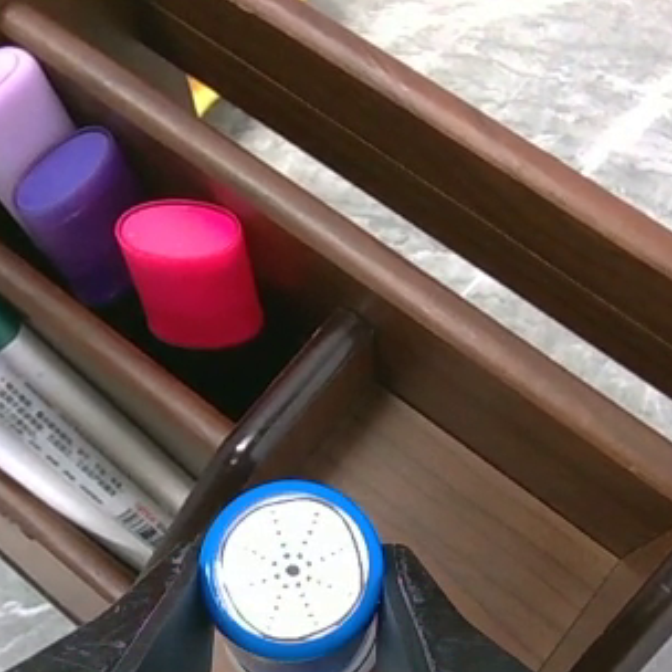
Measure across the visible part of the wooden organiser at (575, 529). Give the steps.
Real size ≈ 8.7 cm
Edge pixels: (237, 492), (458, 102)
Size in the image = √((458 - 237)² + (492 - 102)²) = 448 px
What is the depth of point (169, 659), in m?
0.10
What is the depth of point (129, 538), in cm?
23.1
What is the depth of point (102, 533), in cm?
23.0
